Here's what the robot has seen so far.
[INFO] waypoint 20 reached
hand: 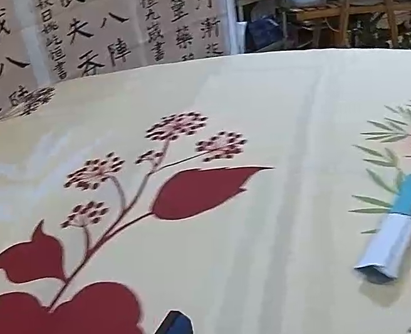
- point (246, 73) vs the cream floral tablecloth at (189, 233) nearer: The cream floral tablecloth at (189, 233)
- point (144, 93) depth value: 44.9cm
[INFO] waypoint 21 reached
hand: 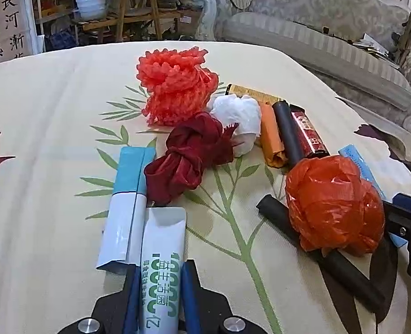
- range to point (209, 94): 21.0cm
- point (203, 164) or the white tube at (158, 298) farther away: Point (203, 164)
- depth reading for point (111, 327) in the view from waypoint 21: 6.9cm
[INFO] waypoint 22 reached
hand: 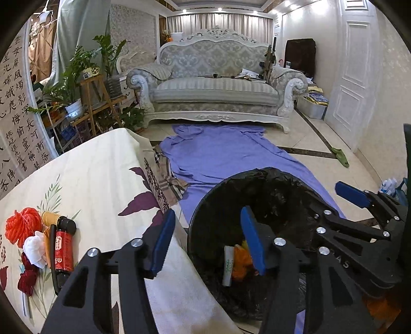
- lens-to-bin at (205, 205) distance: 26.1cm
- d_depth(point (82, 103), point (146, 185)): 69.9cm
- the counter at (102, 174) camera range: 21.0cm
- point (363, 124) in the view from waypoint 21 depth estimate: 27.6cm
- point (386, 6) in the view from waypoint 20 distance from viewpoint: 126.0cm
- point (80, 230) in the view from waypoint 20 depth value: 25.7cm
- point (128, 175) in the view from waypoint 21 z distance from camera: 15.6cm
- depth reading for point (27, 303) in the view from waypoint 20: 21.1cm
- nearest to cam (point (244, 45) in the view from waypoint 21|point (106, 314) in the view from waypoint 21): Point (106, 314) in the view from waypoint 21
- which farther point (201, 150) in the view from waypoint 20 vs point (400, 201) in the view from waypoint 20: Point (201, 150) in the view from waypoint 20
